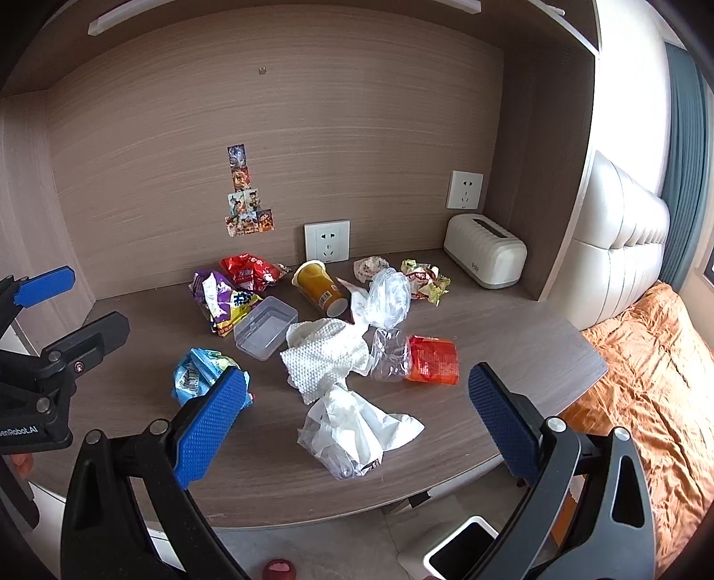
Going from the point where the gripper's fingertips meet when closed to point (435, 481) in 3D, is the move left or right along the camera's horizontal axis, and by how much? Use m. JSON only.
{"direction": "right", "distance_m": 0.079}

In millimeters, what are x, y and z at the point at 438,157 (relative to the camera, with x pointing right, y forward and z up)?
(162, 473, 266)

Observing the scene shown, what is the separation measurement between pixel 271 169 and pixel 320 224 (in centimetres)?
13.5

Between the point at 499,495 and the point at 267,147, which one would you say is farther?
the point at 499,495

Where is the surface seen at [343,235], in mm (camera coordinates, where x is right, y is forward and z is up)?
(-24, 512, 109)

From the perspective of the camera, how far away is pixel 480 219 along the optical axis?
0.532m

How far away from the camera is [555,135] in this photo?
1.076ft

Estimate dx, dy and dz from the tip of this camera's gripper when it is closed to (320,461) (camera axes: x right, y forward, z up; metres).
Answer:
(-0.034, 0.089, -0.119)

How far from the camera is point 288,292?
0.460 m

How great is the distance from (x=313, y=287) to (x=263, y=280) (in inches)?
3.51

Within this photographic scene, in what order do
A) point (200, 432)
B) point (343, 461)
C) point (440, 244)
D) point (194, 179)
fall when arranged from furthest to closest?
point (440, 244), point (194, 179), point (343, 461), point (200, 432)

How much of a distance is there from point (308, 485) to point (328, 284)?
281mm

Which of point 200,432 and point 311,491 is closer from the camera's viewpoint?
point 200,432

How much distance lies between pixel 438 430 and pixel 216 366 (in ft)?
0.819

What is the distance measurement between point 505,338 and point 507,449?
363 millimetres

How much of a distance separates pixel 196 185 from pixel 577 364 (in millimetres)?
703

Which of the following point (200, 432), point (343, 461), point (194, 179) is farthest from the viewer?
point (194, 179)

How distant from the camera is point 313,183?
444 millimetres

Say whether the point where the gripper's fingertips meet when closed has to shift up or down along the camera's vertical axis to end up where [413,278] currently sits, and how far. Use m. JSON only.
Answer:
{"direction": "up", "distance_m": 0.059}

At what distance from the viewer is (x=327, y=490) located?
0.697 feet

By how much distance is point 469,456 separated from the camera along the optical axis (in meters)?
0.239

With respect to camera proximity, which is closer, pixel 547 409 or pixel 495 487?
pixel 547 409

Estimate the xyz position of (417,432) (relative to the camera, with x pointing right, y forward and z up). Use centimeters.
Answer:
(6.5, 25.6, -14.6)

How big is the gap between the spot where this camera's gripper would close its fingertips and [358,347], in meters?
0.213

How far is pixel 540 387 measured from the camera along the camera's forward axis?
30.5 centimetres

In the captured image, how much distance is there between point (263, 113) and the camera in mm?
345

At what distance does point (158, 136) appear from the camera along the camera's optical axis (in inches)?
11.85
